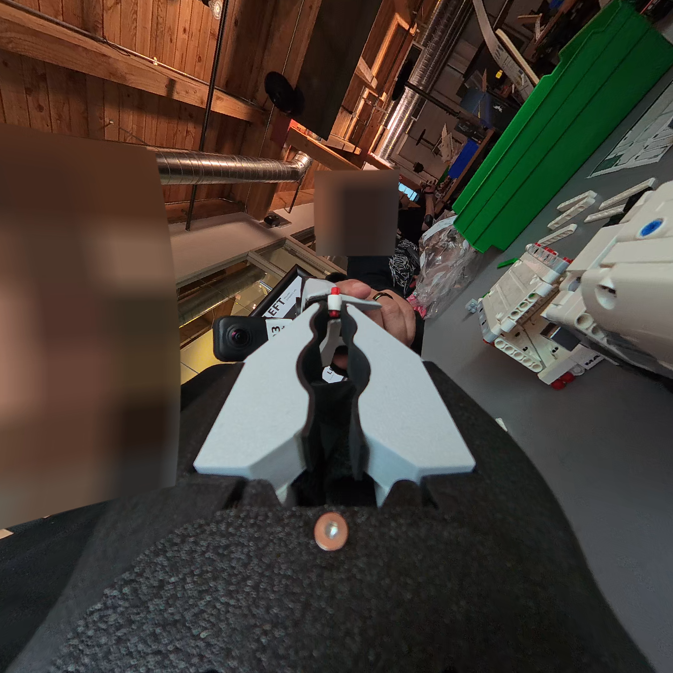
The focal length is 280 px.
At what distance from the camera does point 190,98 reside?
255.0 centimetres

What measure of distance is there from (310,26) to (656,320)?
15.097 ft

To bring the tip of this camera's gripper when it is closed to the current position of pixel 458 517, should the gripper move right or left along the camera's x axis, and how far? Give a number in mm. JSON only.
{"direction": "right", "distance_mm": 24}

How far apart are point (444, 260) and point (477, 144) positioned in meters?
2.446

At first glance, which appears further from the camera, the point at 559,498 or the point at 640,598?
the point at 559,498

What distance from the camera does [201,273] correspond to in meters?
2.830

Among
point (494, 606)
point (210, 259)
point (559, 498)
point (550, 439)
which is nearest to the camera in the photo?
point (494, 606)

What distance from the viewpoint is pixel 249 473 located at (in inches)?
2.48

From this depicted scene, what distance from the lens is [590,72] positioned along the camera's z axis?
346 mm

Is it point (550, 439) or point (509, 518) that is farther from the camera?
point (550, 439)

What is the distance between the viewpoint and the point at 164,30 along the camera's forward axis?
2324 mm

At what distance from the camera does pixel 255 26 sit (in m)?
3.011

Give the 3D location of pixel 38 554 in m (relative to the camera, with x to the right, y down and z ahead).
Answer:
(-0.248, 0.182, 0.235)

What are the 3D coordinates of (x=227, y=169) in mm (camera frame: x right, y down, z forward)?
(-1029, -1579, 2669)

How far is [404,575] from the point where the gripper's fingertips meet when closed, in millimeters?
121

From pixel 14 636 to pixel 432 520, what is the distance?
13.04 inches

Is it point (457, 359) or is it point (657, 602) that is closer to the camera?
point (657, 602)

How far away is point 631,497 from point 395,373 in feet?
0.484

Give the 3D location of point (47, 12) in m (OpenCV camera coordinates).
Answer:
(-1.750, -1.960, 1.709)

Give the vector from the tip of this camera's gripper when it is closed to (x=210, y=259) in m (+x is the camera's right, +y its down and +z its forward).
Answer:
(-1.353, -0.815, 2.882)

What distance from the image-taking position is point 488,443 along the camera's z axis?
69 millimetres

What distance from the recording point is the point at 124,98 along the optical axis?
2341 mm

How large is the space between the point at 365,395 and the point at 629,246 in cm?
9.6

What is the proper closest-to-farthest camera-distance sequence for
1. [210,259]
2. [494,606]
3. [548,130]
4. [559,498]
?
[494,606] → [559,498] → [548,130] → [210,259]

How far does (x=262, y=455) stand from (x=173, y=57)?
3767mm

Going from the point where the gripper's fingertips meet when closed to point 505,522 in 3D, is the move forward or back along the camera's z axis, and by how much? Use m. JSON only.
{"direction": "back", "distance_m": 0.098}

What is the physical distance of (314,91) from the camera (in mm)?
3412
